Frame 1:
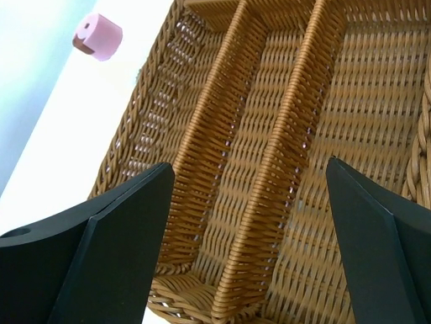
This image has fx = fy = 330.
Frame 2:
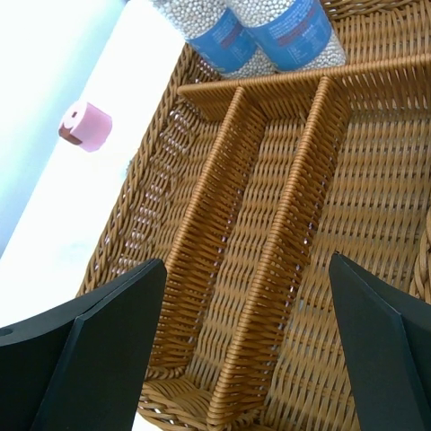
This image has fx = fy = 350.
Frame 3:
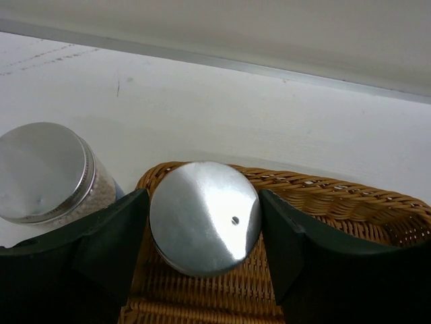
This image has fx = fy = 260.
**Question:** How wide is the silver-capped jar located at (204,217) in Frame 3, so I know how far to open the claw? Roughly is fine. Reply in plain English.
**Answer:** Maybe 6 centimeters.

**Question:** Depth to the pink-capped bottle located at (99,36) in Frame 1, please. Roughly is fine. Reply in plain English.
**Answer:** 36 centimeters or so.

